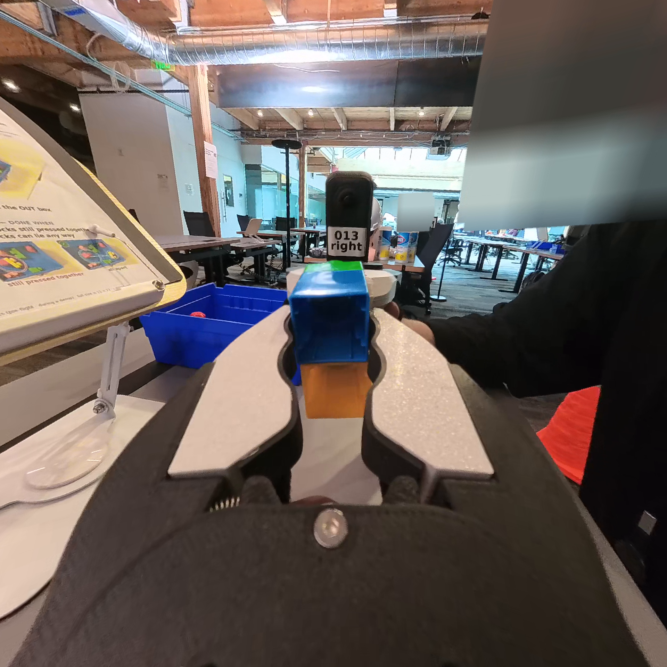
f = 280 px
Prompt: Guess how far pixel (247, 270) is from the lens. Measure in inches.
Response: 184.3

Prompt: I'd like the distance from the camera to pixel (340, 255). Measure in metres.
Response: 0.295

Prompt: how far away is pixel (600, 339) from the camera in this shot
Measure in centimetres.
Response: 32.1

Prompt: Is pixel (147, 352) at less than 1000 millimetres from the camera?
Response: Yes

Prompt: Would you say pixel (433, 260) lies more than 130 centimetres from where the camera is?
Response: Yes

